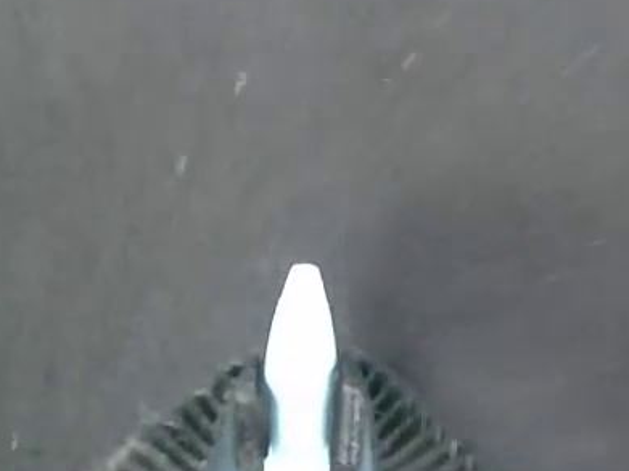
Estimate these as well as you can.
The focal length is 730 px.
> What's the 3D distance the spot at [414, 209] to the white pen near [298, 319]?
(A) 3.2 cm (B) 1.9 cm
A
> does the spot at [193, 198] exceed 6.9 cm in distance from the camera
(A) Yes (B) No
A
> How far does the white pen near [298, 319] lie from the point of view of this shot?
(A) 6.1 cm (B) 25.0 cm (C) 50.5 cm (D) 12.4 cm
D
